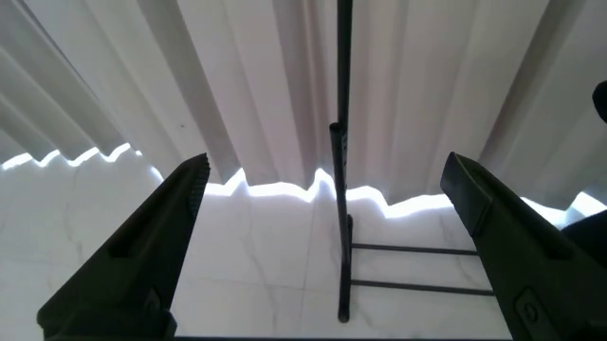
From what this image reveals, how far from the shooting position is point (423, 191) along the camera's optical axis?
4.087 feet

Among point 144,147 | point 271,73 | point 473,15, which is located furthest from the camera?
point 144,147

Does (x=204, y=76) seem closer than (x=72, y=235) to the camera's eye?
Yes

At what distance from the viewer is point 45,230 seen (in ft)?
4.393

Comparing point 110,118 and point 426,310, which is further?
point 110,118

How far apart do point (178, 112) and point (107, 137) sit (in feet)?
1.812

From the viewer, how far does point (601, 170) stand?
1.006 m

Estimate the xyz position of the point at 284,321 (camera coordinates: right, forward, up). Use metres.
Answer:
(-0.053, 1.049, -0.506)

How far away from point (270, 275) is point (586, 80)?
1120 millimetres

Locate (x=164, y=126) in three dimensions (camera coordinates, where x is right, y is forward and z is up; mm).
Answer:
(-532, 1210, 186)

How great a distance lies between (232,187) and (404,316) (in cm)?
84.9

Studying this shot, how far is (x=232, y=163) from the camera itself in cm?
136.8

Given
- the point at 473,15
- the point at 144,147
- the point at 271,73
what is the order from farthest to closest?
the point at 144,147
the point at 271,73
the point at 473,15

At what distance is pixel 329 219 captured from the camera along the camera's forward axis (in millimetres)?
1251

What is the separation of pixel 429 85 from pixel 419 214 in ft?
1.779

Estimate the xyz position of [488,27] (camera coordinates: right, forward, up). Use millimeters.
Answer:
(468, 751, 362)

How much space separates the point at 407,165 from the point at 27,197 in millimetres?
1720

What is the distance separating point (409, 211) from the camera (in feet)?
4.058

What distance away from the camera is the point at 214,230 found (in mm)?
1268

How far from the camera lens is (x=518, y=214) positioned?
167 mm

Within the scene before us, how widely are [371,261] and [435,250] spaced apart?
243mm

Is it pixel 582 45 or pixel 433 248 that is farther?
pixel 433 248

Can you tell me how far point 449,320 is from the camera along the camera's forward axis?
1.001 meters
